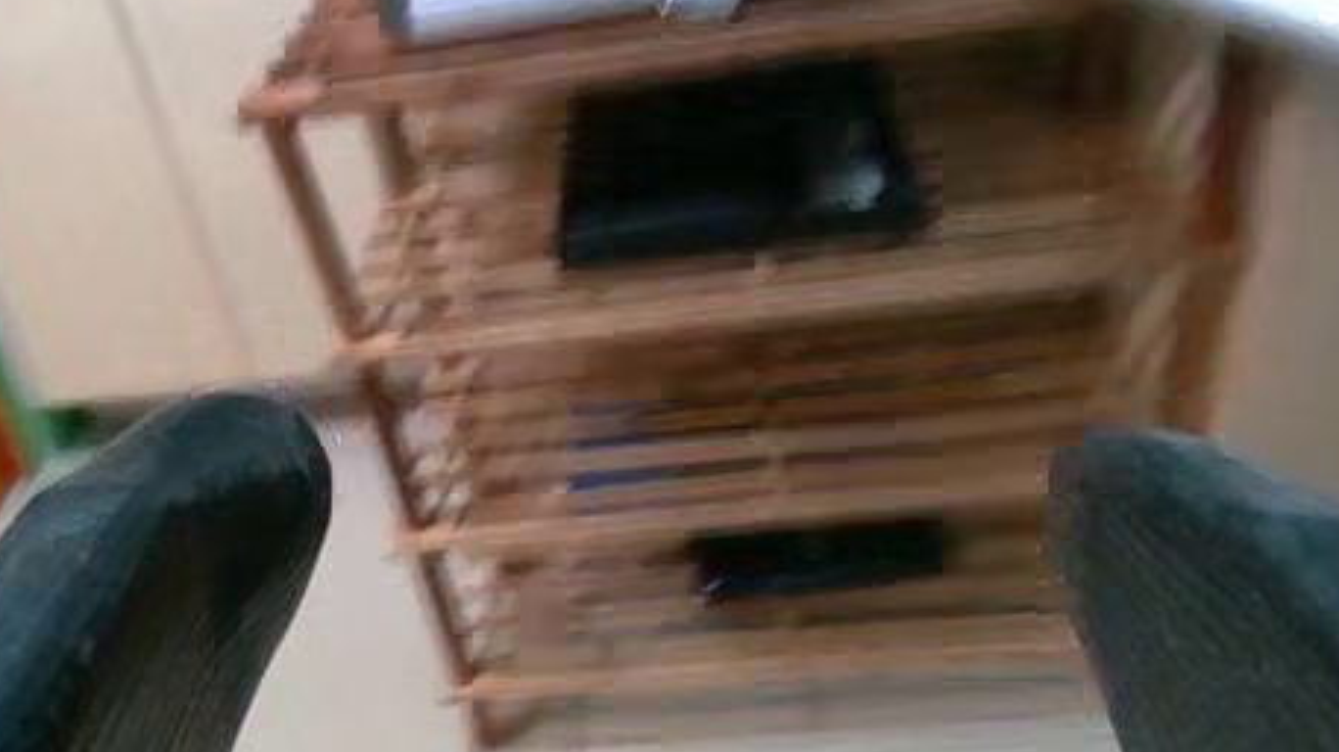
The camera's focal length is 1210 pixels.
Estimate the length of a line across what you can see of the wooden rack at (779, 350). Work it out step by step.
True size ≈ 58.3 cm
Opposite edges: (350, 354), (1213, 346)
Size in pixels = √((1213 - 350)² + (354 - 346)²) = 863 px
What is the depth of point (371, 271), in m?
0.91
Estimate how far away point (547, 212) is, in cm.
92.2
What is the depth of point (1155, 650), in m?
0.09
